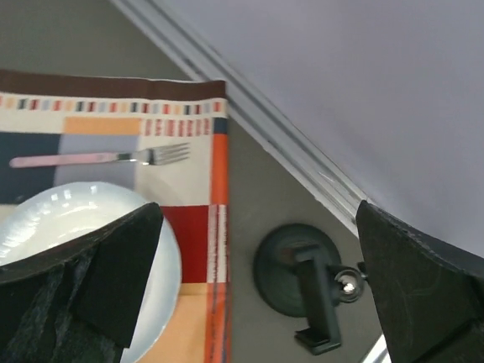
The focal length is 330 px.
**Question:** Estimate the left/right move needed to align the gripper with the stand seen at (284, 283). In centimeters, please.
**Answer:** Approximately 2.5 centimeters right.

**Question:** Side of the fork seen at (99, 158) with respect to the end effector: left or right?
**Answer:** Left, judging by the image.

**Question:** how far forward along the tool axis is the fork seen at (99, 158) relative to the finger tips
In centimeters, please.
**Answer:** Approx. 19.2 centimeters.

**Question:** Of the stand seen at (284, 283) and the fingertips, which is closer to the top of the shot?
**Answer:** The fingertips are closer to the top edge than the stand seen at (284, 283).

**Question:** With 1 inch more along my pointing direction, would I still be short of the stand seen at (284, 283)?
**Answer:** Yes

